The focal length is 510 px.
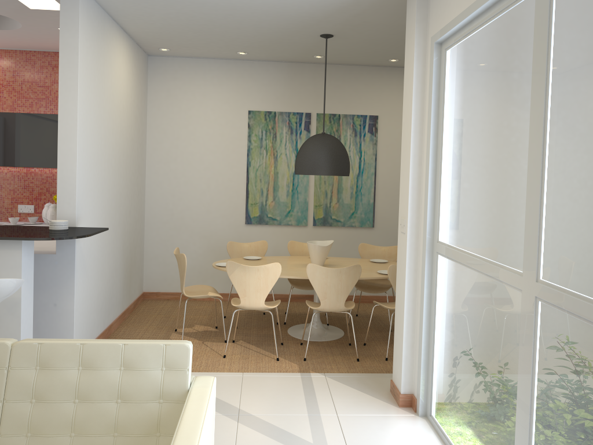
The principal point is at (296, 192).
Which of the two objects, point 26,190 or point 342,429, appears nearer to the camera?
point 342,429

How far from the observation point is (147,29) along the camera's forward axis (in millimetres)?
5467

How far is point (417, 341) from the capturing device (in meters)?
3.76

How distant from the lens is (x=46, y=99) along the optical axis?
6.60m

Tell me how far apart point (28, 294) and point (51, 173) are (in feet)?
10.8

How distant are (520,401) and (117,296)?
4350 mm

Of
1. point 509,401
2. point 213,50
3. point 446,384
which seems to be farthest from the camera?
point 213,50

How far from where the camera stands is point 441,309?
11.4 feet

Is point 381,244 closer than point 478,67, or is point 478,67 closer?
point 478,67

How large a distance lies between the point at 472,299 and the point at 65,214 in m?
3.22

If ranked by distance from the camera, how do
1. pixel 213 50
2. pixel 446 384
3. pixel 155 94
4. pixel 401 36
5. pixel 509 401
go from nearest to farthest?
pixel 509 401
pixel 446 384
pixel 401 36
pixel 213 50
pixel 155 94

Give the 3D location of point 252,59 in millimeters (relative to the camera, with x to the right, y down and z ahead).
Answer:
(-584, -1741, 6755)

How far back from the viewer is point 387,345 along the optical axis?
15.8 ft

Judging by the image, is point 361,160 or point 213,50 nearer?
point 213,50

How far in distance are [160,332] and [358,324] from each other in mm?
2222

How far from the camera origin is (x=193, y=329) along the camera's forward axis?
555 centimetres

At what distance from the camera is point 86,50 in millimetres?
4374

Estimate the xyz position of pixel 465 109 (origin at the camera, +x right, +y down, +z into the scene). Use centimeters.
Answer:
(104, -51, 315)

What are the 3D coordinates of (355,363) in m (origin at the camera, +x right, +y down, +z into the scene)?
(0.54, 1.57, 4.69)

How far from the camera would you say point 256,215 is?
6804 mm

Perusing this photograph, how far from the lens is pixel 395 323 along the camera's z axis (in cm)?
404

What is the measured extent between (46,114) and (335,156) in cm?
364

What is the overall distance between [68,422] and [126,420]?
24 cm
